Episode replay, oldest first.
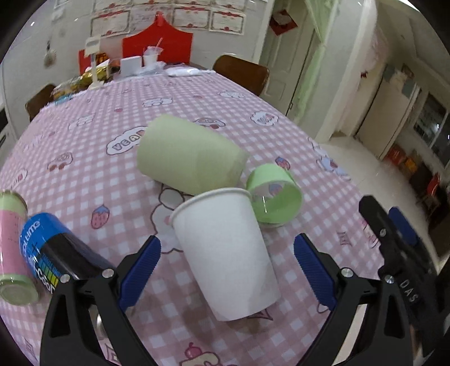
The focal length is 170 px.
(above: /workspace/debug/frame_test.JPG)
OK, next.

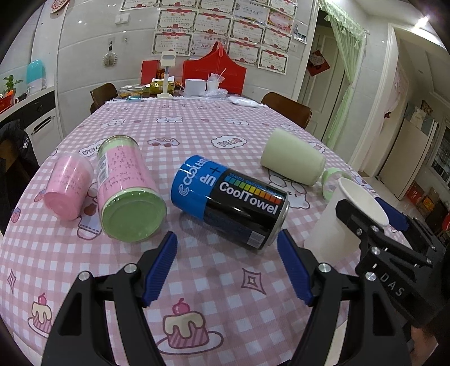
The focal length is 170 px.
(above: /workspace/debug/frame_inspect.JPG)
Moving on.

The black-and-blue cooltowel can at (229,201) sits 6 inches from the camera.
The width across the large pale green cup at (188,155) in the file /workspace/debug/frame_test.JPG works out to 3 inches.
